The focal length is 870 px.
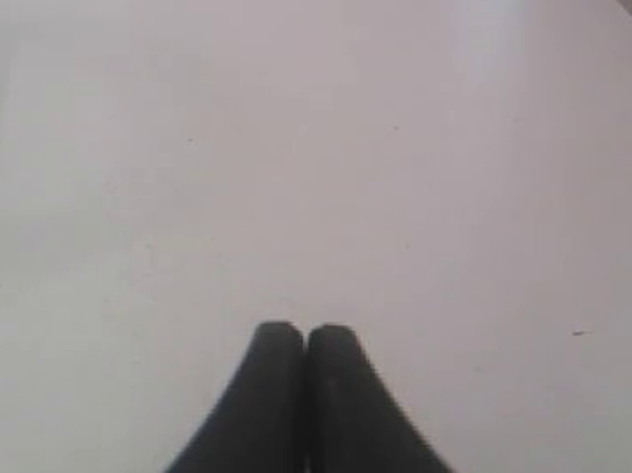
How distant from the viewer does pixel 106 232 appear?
38.5 cm

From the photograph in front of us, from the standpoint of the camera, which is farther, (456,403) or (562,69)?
(562,69)

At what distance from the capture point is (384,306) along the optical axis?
1.158 ft

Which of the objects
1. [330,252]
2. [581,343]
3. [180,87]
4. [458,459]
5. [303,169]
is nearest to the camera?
[458,459]

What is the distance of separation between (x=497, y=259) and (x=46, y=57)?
29.1cm

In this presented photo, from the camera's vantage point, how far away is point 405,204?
400 millimetres

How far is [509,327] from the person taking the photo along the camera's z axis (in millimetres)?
344

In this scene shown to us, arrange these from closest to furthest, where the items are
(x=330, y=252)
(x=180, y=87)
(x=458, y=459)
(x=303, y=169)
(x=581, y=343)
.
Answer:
1. (x=458, y=459)
2. (x=581, y=343)
3. (x=330, y=252)
4. (x=303, y=169)
5. (x=180, y=87)

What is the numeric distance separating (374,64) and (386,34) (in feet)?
0.123

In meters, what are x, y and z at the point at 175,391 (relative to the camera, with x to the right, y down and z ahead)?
(-0.051, 0.056, 0.321)

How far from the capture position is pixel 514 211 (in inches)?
15.61

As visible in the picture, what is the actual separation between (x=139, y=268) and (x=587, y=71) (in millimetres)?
278

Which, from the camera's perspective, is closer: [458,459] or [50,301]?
[458,459]

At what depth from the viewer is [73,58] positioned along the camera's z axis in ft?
1.636

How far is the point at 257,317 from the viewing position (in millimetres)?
349

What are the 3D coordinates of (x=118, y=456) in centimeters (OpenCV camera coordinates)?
(-6.6, 7.4, 30.1)

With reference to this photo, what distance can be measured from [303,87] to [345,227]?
0.119 metres

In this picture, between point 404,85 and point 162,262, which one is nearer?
point 162,262

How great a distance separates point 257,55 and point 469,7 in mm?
146

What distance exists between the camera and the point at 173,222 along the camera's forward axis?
0.390 metres

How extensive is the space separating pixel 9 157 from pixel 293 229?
5.97 inches

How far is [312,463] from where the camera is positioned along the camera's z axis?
109 millimetres

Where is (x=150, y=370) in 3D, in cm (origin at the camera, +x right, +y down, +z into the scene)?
(-6.1, 4.9, 32.8)
